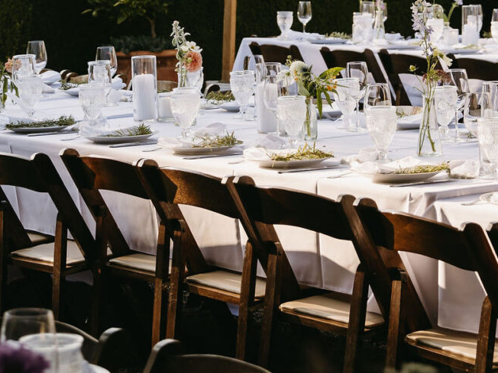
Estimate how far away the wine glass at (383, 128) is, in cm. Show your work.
Edge pixels: (375, 83), (383, 162)
True size ≈ 27.8 cm
Apparent size = √((383 − 375)² + (162 − 83)²) = 79 px
Focal length ≈ 1740 px
Distance = focal length × true size / apparent size = 1740 × 27.8 / 79 = 612.3 cm
